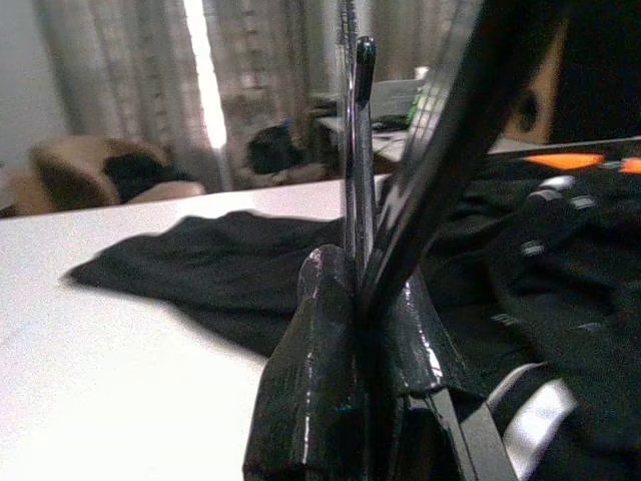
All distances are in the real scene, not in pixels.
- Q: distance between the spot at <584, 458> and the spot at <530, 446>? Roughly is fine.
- 19 millimetres.
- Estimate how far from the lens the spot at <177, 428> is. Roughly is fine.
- 247 millimetres.
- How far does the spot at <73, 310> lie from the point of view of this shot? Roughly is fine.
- 387 millimetres.
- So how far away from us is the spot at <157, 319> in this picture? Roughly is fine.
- 363 millimetres.
